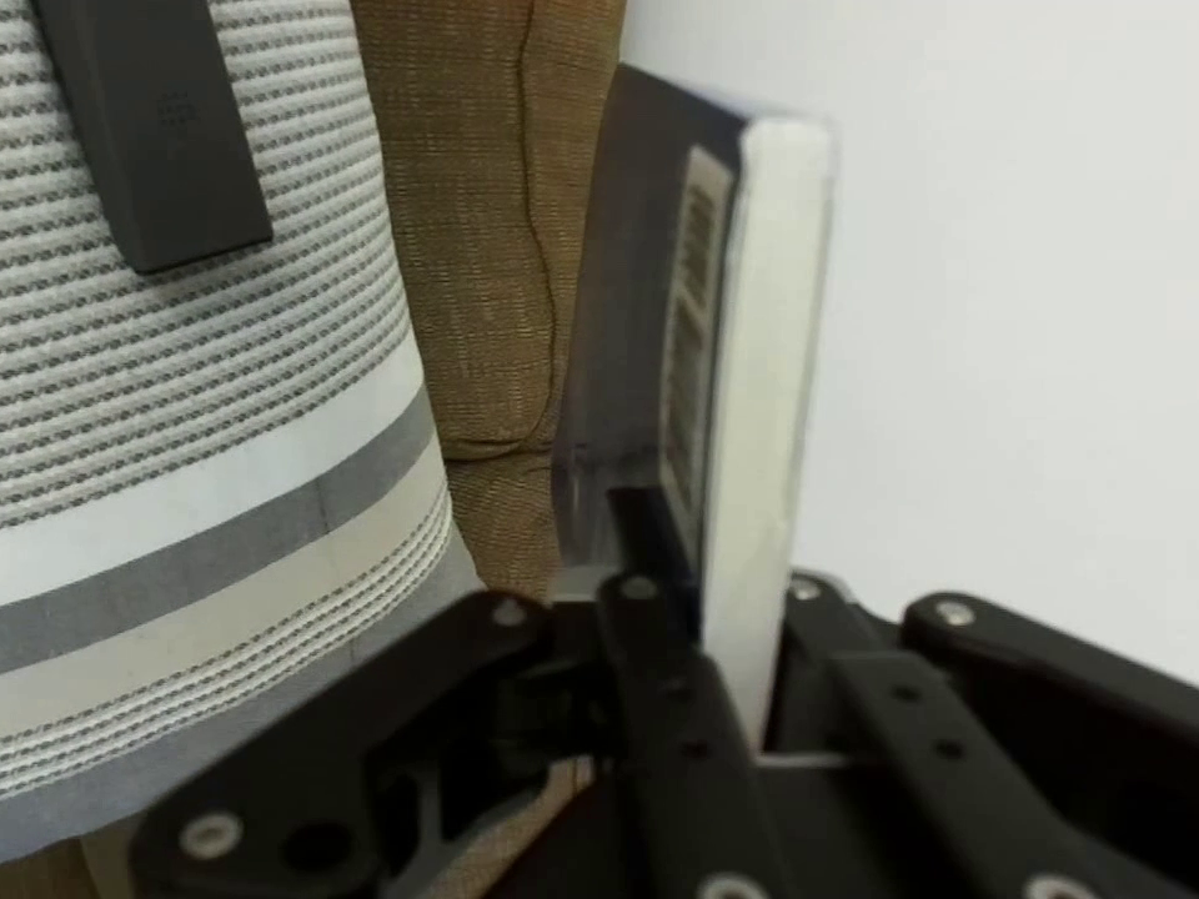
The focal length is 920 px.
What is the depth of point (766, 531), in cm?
11.5
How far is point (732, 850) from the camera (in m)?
0.072
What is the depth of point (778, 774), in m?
0.093
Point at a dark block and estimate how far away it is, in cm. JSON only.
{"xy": [167, 139], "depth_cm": 24.9}
